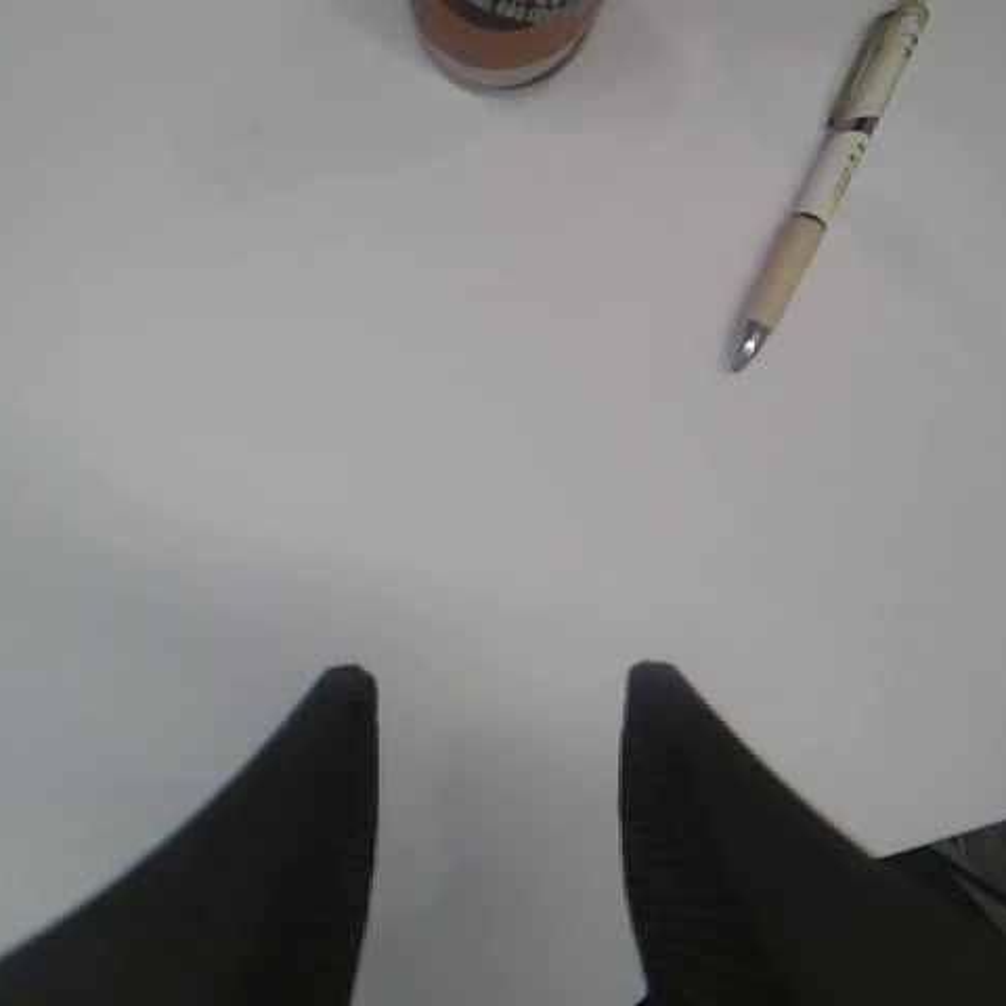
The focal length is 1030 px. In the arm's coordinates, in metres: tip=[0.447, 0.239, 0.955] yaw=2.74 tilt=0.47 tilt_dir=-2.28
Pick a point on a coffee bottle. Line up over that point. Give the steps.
Coffee bottle: at (508, 32)
Spot straight below the gripper: (393, 624)
Offset right in the image ≈ 0.026 m
Offset up in the image ≈ 0.164 m
Image right, in the arm's axes = (cos(yaw), sin(yaw)) = (cos(2.74), sin(2.74)) = (-0.920, 0.391)
Image up, in the arm's axes = (-sin(yaw), cos(yaw)) = (-0.391, -0.920)
Move = offset right * image right + offset up * image up = 0.026 * (-0.920, 0.391) + 0.164 * (-0.391, -0.920) = (-0.088, -0.141) m
Target = tip + move = (0.447, 0.239) + (-0.088, -0.141) = (0.359, 0.098) m
Distance to move = sqrt((-0.088)^2 + (-0.141)^2) = 0.166 m
Already lined up (within 0.02 m)? 0.166 >= 0.02, so no
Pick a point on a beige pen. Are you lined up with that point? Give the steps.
Beige pen: at (826, 185)
Spot straight below the gripper: (393, 624)
Offset right in the image ≈ 0.137 m
Offset up in the image ≈ 0.141 m
Image right, in the arm's axes = (cos(yaw), sin(yaw)) = (cos(2.74), sin(2.74)) = (-0.920, 0.391)
Image up, in the arm's axes = (-sin(yaw), cos(yaw)) = (-0.391, -0.920)
Move = offset right * image right + offset up * image up = 0.137 * (-0.920, 0.391) + 0.141 * (-0.391, -0.920) = (-0.181, -0.076) m
Target = tip + move = (0.447, 0.239) + (-0.181, -0.076) = (0.266, 0.163) m
Distance to move = sqrt((-0.181)^2 + (-0.076)^2) = 0.196 m
Lined up (within 0.02 m)? 0.196 >= 0.02, so no
